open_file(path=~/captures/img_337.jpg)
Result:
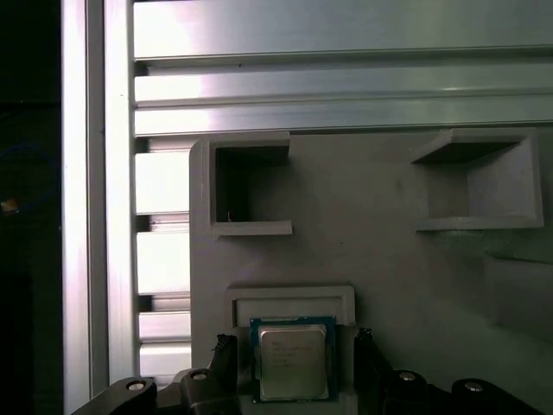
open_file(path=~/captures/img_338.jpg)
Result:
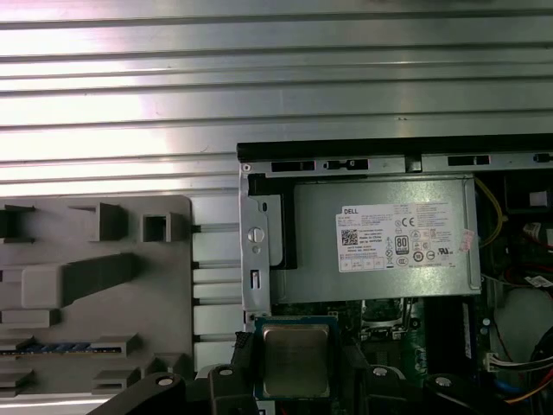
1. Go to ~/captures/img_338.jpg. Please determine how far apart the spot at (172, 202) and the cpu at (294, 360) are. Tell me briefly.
Around 26.7 centimetres, point to point.
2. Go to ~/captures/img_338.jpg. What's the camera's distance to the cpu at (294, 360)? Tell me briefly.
Maybe 14.8 centimetres.
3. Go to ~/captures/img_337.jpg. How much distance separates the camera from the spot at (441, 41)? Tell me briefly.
It's roughly 17.6 centimetres from the lens.
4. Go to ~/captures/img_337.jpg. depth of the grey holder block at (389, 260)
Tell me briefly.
16.4 centimetres from the camera.
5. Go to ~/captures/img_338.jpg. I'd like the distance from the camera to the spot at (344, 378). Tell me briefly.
12.5 centimetres, roughly.
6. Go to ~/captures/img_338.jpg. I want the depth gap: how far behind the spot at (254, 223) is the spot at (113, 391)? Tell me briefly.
Estimated 13.0 centimetres.
